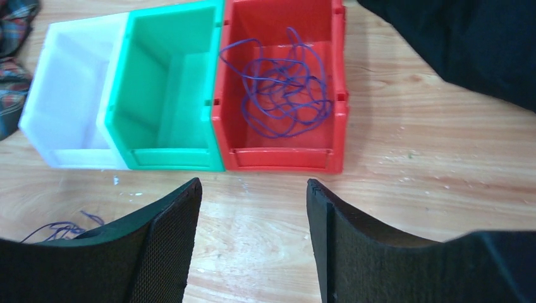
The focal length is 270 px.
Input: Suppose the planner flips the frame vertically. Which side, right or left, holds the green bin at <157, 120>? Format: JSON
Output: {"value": "left"}
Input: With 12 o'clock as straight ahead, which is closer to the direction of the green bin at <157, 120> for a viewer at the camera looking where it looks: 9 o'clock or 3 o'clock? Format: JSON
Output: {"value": "9 o'clock"}
